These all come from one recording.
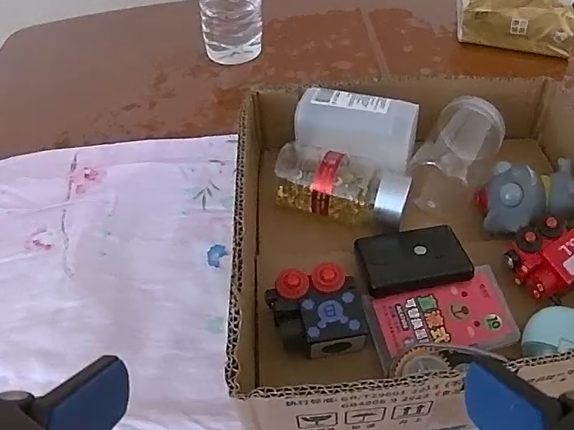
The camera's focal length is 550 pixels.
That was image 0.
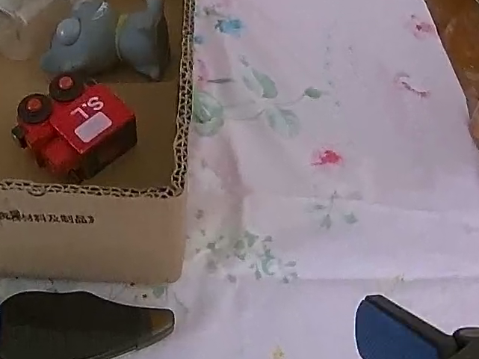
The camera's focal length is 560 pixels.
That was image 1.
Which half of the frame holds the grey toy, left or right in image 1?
Left
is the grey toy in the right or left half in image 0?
Right
